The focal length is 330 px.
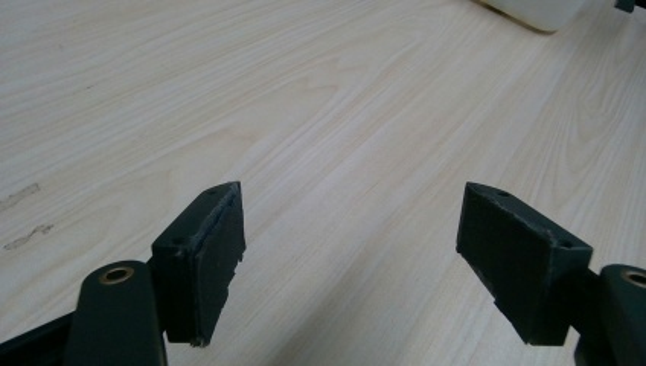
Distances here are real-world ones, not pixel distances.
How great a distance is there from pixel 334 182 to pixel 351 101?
0.248ft

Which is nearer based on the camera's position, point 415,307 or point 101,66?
point 415,307

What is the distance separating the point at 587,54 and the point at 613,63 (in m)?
0.025

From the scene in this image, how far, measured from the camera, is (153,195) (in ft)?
0.568

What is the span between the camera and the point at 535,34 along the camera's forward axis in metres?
0.346

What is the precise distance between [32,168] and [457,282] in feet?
0.751

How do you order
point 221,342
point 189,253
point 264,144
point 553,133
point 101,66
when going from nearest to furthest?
1. point 189,253
2. point 221,342
3. point 264,144
4. point 101,66
5. point 553,133

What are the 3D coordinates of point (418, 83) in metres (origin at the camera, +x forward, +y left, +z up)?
(0.265, -0.076, 0.080)

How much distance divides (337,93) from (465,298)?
0.519ft

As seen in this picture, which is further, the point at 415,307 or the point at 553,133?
the point at 553,133

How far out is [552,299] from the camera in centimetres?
6.9

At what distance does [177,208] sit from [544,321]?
0.160 metres

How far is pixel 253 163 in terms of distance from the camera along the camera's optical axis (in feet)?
0.638

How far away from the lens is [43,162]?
176mm

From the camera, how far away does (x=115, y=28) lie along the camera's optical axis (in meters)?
0.253

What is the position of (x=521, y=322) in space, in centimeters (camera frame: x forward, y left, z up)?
(7.5, -4.5, -3.2)

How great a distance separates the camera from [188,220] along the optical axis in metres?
0.076

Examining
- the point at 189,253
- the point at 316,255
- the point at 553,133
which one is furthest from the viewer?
the point at 553,133

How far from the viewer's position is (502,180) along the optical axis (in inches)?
8.41

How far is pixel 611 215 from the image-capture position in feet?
0.683

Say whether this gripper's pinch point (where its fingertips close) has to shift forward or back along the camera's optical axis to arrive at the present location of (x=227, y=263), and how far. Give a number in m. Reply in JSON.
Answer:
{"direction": "back", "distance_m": 0.028}

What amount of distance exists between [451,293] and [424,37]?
24.3cm

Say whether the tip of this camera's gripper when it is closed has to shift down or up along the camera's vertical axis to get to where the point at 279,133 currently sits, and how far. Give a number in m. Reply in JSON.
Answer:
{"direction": "up", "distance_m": 0.039}

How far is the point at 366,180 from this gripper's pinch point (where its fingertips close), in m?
0.087

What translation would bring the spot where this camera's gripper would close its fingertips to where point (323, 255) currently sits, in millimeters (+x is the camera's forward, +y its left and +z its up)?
(53, 9, -29)

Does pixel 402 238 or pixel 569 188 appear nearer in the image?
pixel 402 238

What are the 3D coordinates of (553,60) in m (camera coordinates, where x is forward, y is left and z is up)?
(0.319, -0.224, 0.120)
